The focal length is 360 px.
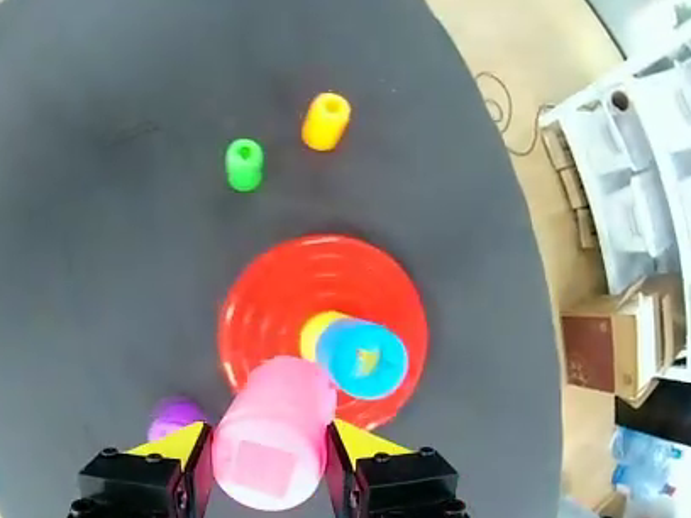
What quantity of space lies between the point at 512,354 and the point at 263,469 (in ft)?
1.039

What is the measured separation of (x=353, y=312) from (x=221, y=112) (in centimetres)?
21.2

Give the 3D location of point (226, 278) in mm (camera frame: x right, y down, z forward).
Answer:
(-97, 15, 280)

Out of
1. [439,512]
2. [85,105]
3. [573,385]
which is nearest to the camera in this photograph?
[439,512]

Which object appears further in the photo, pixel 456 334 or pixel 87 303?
pixel 456 334

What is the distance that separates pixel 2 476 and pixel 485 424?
53.3 cm

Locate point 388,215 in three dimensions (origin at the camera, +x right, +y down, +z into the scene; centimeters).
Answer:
(3.9, -3.9, 31.8)

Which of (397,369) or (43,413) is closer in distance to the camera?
(397,369)

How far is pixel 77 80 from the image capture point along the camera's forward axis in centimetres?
26.2

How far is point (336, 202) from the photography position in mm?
309

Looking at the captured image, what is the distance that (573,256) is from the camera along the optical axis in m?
1.323

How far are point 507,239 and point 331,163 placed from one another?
194mm

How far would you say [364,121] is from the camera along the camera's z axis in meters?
0.324

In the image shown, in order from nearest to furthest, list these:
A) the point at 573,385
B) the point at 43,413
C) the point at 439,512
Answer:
the point at 439,512, the point at 43,413, the point at 573,385

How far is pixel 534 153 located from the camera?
1.323 m

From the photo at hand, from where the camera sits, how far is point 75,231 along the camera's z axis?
25.2 centimetres

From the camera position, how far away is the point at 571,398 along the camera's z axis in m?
1.265

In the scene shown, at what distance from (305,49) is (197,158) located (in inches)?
6.26

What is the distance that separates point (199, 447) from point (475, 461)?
12.99 inches

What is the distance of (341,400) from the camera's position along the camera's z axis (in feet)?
0.881

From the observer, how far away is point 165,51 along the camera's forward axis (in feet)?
0.941

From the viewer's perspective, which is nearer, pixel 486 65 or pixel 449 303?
pixel 449 303

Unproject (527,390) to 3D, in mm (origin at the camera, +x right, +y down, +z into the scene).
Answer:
(205, 134, 338)
